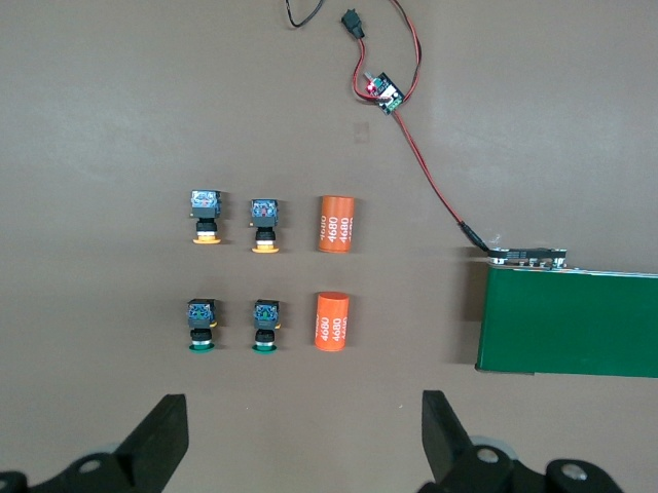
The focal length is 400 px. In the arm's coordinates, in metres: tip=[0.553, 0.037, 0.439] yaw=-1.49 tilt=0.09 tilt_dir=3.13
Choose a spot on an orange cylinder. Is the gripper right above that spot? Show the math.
Orange cylinder: pixel (332, 303)
Going straight down, the gripper lands at: (327, 245)
Error right in the image ≈ 0.005 m
Error up in the image ≈ -0.086 m
Image right, in the arm's axes = (cos(yaw), sin(yaw)) = (cos(-1.49), sin(-1.49)) = (0.081, -0.997)
Image up, in the arm's axes = (-sin(yaw), cos(yaw)) = (0.997, 0.081)
Move = error right * image right + error up * image up = 0.005 * (0.081, -0.997) + (-0.086) * (0.997, 0.081) = (-0.085, -0.012) m
Target = tip + move = (0.553, 0.037) + (-0.085, -0.012) = (0.468, 0.025) m
Distance to move = sqrt((-0.085)^2 + (-0.012)^2) = 0.086 m
Lined up (within 0.02 m)? 0.086 >= 0.02, so no
